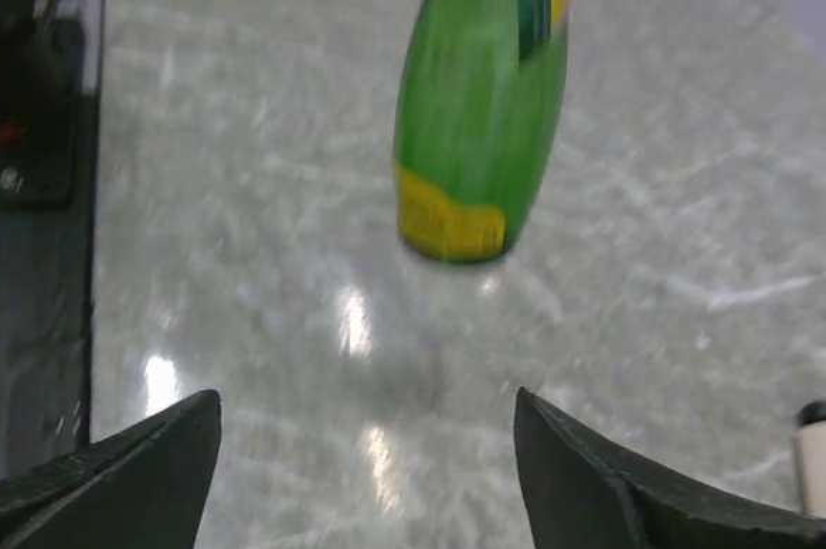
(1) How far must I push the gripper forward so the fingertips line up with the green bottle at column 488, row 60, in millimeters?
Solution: 130 millimeters
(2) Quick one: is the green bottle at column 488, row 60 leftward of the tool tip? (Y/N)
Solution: N
